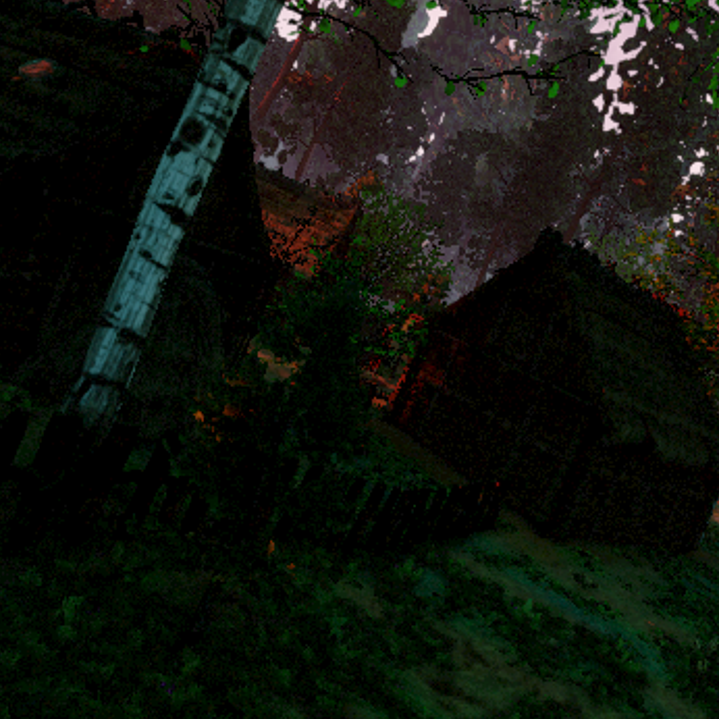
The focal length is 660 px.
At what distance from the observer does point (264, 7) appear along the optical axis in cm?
738

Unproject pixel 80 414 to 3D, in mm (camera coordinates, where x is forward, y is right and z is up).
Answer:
(7755, -2992, -563)

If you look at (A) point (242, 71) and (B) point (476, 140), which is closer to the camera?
(A) point (242, 71)

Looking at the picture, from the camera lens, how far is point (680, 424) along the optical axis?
2009 cm

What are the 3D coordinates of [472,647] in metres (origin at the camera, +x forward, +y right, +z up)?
(10.31, 1.80, -4.33)

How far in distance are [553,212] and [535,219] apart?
4.04m

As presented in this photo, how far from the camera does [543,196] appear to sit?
64.5 m

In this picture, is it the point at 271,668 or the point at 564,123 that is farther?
the point at 564,123

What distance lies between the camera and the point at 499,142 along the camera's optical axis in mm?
70237

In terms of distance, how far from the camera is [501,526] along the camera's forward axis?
16.8 meters

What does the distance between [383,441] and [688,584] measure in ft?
31.7

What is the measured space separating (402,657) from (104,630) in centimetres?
418

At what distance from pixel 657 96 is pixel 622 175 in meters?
13.1

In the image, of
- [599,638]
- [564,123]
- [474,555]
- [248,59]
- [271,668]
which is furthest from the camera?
[564,123]

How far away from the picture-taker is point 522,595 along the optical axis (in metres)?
13.0

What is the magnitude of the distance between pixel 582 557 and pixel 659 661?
4.76 meters

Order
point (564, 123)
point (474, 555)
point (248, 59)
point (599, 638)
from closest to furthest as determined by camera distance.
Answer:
1. point (248, 59)
2. point (599, 638)
3. point (474, 555)
4. point (564, 123)

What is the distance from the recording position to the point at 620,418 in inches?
690

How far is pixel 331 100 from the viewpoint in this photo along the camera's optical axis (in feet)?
218

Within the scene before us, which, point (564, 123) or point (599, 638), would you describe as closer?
point (599, 638)

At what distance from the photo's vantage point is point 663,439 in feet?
61.6

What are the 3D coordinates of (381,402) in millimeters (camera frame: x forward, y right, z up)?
(26489, 1048, -1585)

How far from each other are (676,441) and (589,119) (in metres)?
55.8
